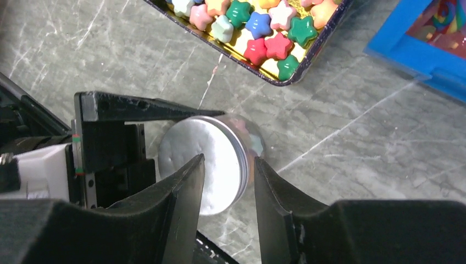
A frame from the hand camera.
Between the blue plastic bin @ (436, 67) and the silver lid @ (199, 135), the end-of-arm tool is nearest to the silver lid.
